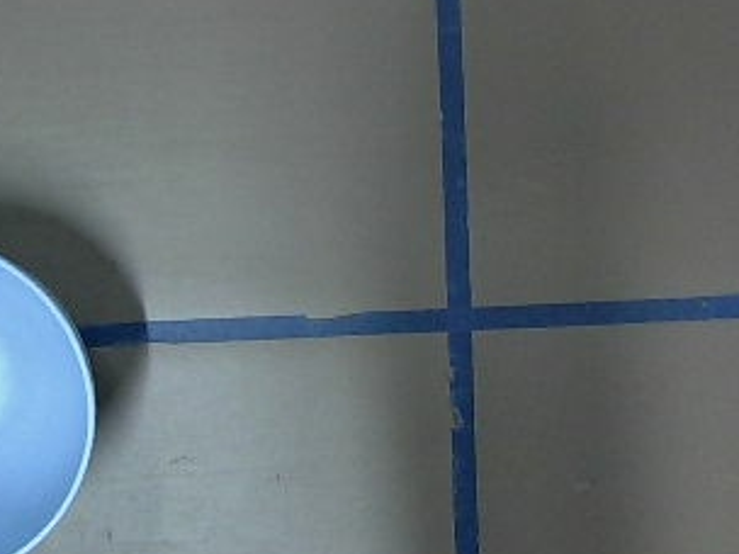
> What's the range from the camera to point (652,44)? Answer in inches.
18.2in
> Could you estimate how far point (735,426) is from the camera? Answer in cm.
48.6cm
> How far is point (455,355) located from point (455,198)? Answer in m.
0.066m
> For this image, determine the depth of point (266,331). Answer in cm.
47.2cm
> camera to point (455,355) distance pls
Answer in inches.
18.8in
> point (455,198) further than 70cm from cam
no
